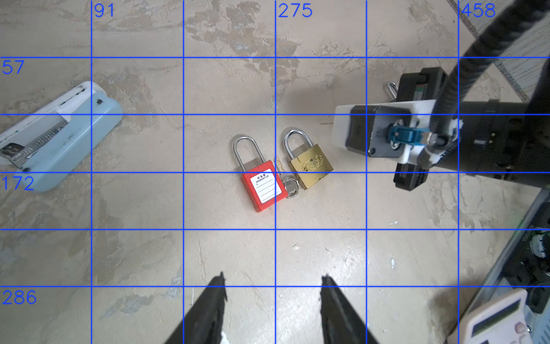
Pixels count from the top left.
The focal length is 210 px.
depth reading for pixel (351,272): 0.26 m
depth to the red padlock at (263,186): 0.24 m
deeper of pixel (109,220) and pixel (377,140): Pixel (109,220)
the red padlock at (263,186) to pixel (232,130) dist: 0.08 m
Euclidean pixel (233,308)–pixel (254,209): 0.10 m
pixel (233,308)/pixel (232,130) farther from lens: Pixel (232,130)
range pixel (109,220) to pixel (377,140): 0.25 m
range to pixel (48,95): 0.22 m
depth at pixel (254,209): 0.25 m
